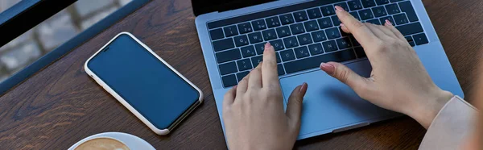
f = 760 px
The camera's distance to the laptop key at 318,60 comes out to 0.941 meters.
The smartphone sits 0.912 meters from the camera.
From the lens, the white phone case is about 0.899 meters away.
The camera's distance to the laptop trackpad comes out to 0.912 meters.
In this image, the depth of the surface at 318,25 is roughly 0.965 meters.
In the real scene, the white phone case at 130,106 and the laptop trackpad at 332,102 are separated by 0.240 meters, point to point.
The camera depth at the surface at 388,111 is 0.912 meters.
